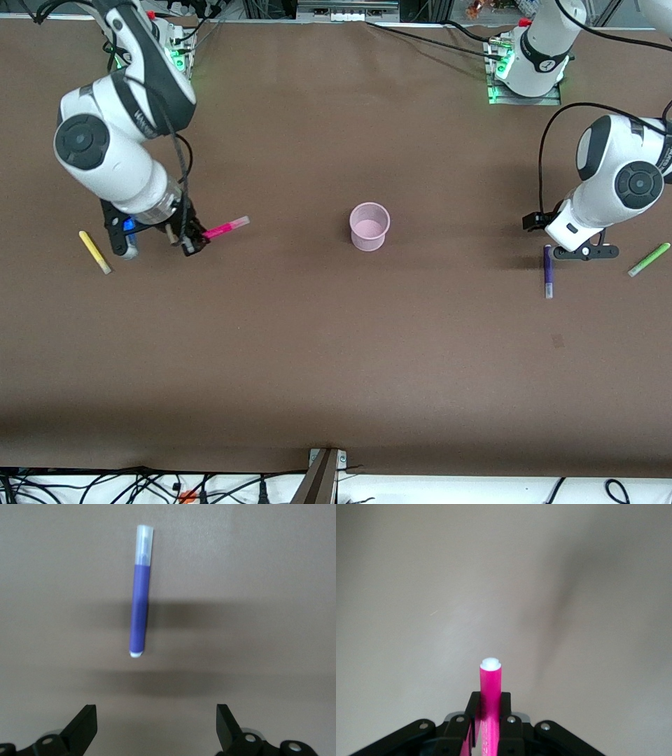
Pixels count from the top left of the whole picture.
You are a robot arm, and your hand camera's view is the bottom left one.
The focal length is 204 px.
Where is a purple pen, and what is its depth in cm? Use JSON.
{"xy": [139, 609], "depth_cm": 20.8}
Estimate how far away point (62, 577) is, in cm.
21.3
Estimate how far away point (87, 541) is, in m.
0.201
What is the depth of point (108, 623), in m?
0.224
